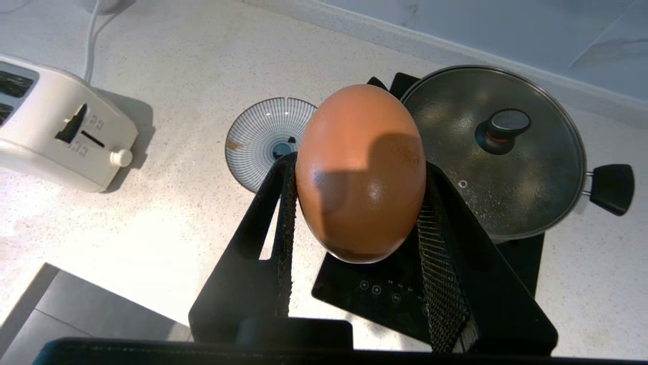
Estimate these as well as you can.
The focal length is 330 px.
> In this photo, does point <589, 249> lie less than 65 cm from the point the shot was taken from?
(A) No
(B) Yes
B
> What is the depth value of point <465, 142>?
(A) 21 cm
(B) 41 cm
B
> In this picture, how far from the camera is point <74, 78>?
(A) 76 cm
(B) 41 cm
(C) 22 cm
B
> Which has the lower depth value, point <8, 74> or point <164, 62>?
(A) point <164, 62>
(B) point <8, 74>
B
> Can you tell if point <132, 107> is more than 100 cm away from the camera?
(A) Yes
(B) No
B
> Work out how far point <224, 209> is from the camera's viewpoint.
(A) 12 cm
(B) 52 cm
(C) 24 cm
B
> Between point <132, 107> and point <589, 249>, how far is it?
(A) 79 cm
(B) 124 cm
A
